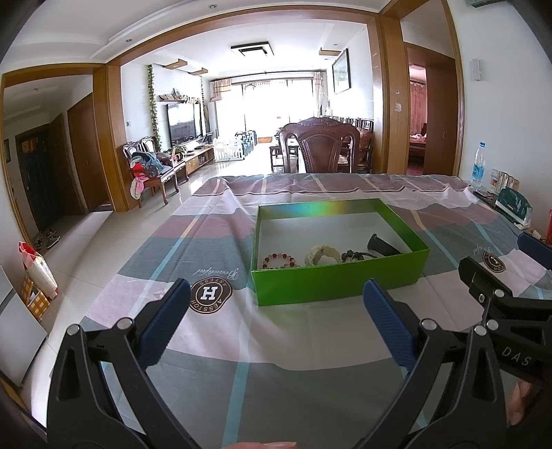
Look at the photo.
- distance camera point (216,99)
- 5.07 m
- Which has more distance from the camera: point (369,230) or point (391,278)?
- point (369,230)
- From this vantage point, how far off is point (296,220)?
- 0.46 m
- So which is further, point (148,208) or point (203,166)?
- point (203,166)
- Check whether the distance from the camera to point (369,115) is below 6 m.
- yes
- Between point (369,115) and point (369,230), how far is it?
- 2.79 m
